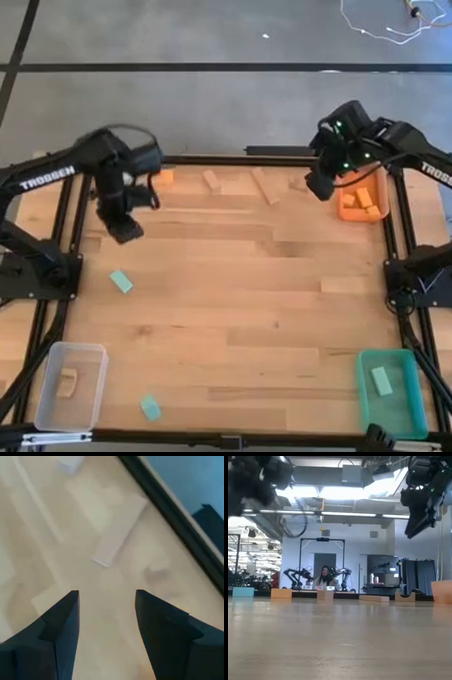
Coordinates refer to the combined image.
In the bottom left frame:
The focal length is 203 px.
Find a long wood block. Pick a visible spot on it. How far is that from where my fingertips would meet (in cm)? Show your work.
Where the fingertips would meet: at (110, 603), depth: about 10.9 cm
Long wood block: at (119, 540), depth: about 30.6 cm
Forward = object depth - fingertip depth = 30.6 - 10.9 = 19.7 cm
Right of the fingertips: about 3.3 cm
Down from the fingertips: about -6.2 cm
Distance = sqrt(forward^2 + right^2 + down^2) = sqrt(19.7^2 + 3.3^2 + (-6.2)^2) = 20.9 cm
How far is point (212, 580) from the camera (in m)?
0.291
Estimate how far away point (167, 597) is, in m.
0.294
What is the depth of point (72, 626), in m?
0.080
